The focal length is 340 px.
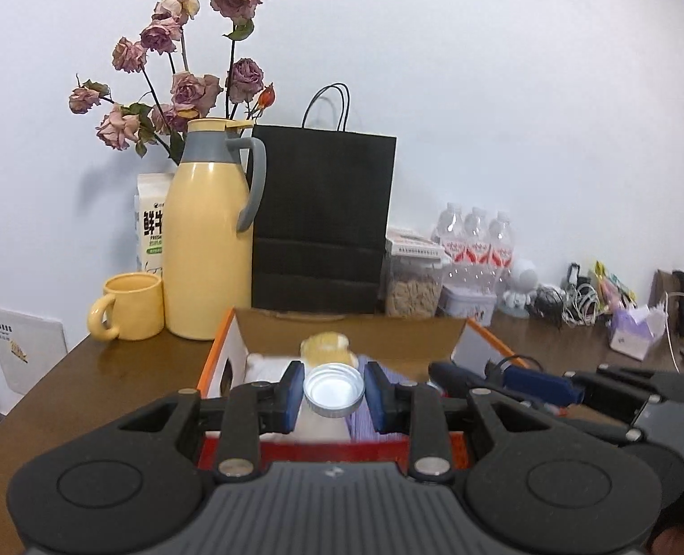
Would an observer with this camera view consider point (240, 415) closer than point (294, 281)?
Yes

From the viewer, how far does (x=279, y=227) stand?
57.1 cm

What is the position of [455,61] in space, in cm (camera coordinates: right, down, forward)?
(25.2, -48.0, 60.1)

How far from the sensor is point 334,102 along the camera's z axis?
61.3cm

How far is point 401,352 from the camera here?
452 millimetres

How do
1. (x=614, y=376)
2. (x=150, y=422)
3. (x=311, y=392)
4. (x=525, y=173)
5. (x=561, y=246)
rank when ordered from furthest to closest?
(x=561, y=246), (x=525, y=173), (x=614, y=376), (x=311, y=392), (x=150, y=422)

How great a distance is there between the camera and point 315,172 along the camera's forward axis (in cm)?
55.3

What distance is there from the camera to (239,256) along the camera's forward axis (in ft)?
1.480

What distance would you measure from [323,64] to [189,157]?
1.213 ft

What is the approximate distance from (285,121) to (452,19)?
461 millimetres

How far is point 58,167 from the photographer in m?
0.573

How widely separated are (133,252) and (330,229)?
0.457m

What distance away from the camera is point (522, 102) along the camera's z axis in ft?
2.082

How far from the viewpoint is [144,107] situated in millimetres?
460

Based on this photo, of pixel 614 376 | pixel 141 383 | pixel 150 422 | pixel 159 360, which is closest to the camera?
pixel 150 422

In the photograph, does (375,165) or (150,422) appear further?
(375,165)

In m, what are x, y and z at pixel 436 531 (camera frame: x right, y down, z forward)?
(0.016, 0.041, 0.041)

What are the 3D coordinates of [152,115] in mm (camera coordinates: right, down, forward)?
(-340, -296, 483)

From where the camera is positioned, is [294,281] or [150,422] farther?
[294,281]

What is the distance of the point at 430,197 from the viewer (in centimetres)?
68.5

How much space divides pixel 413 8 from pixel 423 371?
738 millimetres

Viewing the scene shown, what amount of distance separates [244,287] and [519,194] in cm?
63.9

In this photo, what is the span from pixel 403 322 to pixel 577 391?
294 mm
